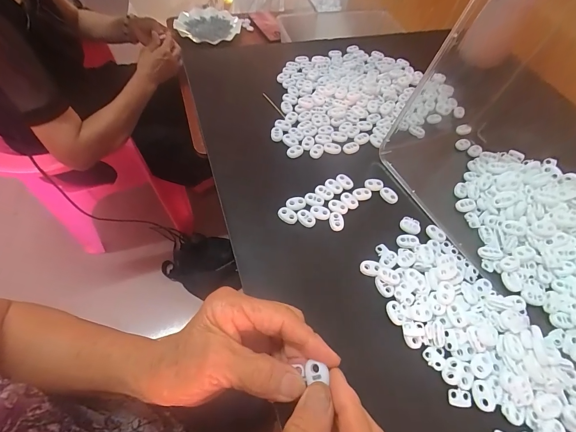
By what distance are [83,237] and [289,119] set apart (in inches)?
35.00

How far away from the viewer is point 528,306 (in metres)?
0.294

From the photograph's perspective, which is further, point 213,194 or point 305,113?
point 213,194

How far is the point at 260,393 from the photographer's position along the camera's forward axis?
180 mm

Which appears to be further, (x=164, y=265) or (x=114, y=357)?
(x=164, y=265)

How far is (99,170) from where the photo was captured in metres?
0.796

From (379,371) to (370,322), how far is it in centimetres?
4.2

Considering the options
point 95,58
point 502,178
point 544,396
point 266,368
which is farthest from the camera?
point 95,58

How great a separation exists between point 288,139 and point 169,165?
663 mm

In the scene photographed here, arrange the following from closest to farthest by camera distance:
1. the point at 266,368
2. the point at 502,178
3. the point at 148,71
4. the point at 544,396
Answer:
1. the point at 266,368
2. the point at 544,396
3. the point at 502,178
4. the point at 148,71

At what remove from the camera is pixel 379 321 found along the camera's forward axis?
28.2 centimetres

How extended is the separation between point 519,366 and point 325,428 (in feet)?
0.661

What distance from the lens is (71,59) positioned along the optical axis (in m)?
0.725

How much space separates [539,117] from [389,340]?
0.327m

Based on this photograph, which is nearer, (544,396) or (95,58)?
(544,396)

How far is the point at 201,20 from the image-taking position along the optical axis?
0.955 meters

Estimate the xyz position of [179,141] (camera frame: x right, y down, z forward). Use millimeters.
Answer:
(-302, -207, 831)

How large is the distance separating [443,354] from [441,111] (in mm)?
340

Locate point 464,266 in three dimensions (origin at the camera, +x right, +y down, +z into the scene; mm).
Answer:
(185, 53, 313)

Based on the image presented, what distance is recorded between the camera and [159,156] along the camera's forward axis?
2.985 ft

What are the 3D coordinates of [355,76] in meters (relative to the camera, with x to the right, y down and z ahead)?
(0.104, -0.215, 0.460)

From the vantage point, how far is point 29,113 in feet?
1.932

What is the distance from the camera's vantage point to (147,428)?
28.2 centimetres
